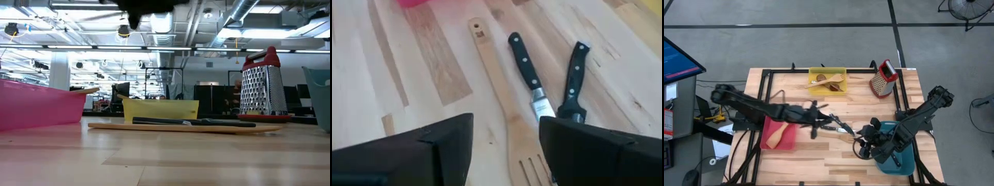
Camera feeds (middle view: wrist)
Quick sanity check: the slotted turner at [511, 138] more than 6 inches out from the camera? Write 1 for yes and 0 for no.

1

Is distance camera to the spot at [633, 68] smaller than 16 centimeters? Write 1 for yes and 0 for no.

0

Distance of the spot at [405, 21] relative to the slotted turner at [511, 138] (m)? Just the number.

0.275

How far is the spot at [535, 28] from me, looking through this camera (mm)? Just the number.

403

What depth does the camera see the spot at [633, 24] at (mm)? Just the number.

396

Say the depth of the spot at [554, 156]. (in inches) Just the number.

3.8

